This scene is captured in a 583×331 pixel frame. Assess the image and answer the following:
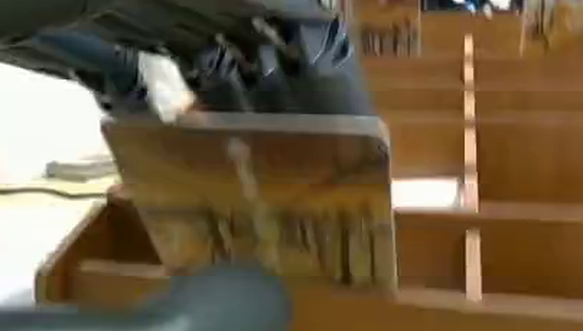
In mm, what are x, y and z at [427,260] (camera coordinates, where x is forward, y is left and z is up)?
(156, -33, -23)

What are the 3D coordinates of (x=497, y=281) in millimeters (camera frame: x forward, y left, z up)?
(155, -50, -28)

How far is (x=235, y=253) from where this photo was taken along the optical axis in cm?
13.5

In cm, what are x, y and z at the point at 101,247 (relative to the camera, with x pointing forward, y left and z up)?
(16.6, 5.1, -2.2)

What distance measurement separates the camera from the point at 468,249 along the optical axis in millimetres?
146

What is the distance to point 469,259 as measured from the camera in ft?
0.471

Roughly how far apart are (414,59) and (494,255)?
10.2 centimetres

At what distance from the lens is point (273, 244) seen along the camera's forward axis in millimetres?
131

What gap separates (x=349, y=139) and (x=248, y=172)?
0.022m

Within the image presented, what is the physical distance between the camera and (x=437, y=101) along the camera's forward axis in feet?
0.697

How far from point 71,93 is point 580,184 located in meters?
0.603

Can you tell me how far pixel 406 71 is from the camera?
0.233 meters

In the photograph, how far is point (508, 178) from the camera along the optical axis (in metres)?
0.192

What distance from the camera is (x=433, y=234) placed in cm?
15.5

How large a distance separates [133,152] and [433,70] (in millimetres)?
142

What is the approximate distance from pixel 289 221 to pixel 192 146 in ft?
0.081

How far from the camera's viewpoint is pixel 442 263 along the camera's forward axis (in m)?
0.156
